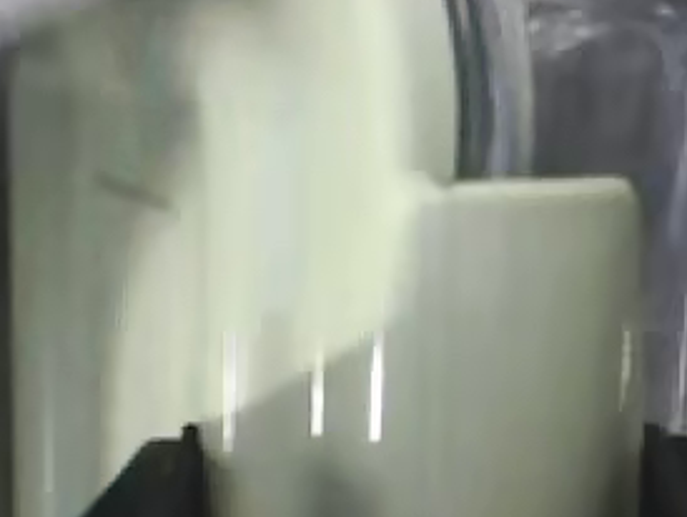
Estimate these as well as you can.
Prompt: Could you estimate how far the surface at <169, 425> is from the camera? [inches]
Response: 4.7

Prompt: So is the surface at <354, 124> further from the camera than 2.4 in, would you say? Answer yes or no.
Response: yes

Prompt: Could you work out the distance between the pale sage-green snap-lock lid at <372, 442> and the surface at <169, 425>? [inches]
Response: 1.4

